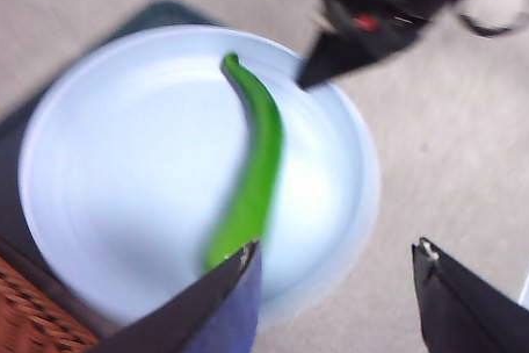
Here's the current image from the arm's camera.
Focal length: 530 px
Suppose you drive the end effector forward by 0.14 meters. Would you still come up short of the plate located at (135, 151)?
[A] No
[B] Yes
B
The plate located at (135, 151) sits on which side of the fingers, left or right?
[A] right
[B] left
B
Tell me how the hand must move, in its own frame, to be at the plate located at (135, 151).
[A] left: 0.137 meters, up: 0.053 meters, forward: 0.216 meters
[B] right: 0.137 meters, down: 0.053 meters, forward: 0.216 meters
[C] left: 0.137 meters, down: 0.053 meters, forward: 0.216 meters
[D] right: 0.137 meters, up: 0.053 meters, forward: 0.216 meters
C
